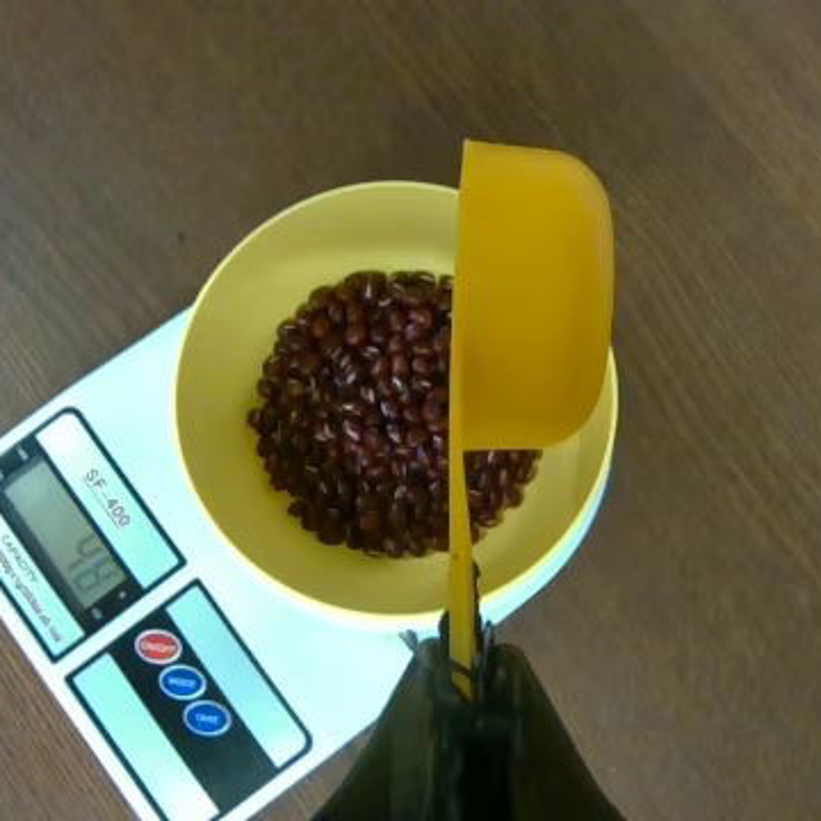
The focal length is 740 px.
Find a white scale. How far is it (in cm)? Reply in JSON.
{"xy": [217, 687], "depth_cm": 24.4}
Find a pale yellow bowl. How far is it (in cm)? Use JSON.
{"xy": [379, 226], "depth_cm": 22.2}
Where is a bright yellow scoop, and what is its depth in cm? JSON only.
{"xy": [537, 236], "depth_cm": 10.9}
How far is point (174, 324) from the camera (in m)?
0.260
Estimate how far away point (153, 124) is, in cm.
29.4
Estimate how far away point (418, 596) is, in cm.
20.5
